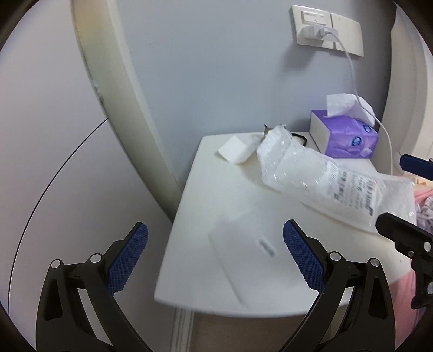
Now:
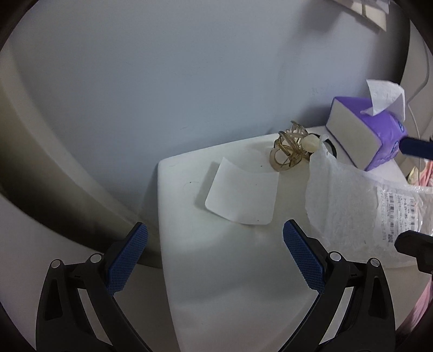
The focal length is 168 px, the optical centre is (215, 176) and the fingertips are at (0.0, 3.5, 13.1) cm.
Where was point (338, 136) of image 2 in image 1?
[313, 136]
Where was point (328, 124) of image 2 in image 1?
[310, 130]
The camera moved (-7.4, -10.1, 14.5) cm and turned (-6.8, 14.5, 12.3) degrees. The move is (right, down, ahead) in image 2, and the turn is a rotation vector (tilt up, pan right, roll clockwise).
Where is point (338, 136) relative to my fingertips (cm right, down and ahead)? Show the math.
Same point in image 1: (313, 136)
Lens distortion: too large to triangulate
Depth by eye: about 18.6 cm
Right of the camera: about 17.6 cm
Down from the camera: about -5.7 cm
From the fingertips = (right, down, depth) - fingertips = (17.6, -5.7, 18.6) - (0.0, 3.5, 13.1) = (17.6, -9.2, 5.5) cm
Would the fingertips close on that exact spot? no
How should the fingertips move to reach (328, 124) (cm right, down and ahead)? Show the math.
Same point in image 1: (310, 130)
Lens distortion: too large to triangulate
Depth by eye: about 20.1 cm
Right of the camera: about 17.1 cm
Down from the camera: about -7.8 cm
From the fingertips = (right, down, depth) - fingertips = (17.1, -7.8, 20.1) - (0.0, 3.5, 13.1) = (17.1, -11.3, 7.0) cm
Would the fingertips close on that exact spot? no
